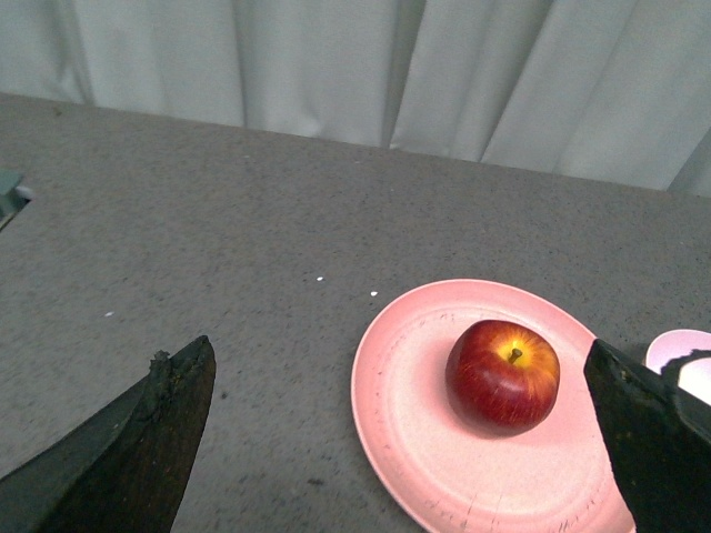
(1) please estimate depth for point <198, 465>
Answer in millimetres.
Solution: 301 millimetres
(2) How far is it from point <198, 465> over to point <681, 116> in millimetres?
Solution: 643 millimetres
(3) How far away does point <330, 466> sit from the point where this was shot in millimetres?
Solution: 309 millimetres
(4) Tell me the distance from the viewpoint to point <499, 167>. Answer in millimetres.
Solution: 606 millimetres
